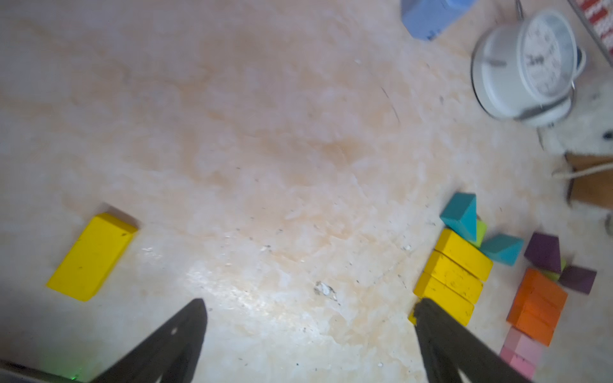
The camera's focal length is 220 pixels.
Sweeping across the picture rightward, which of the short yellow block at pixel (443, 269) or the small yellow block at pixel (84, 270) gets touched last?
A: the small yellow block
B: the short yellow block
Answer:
B
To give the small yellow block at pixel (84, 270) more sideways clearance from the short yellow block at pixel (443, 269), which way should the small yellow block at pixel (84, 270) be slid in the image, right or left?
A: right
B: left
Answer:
B
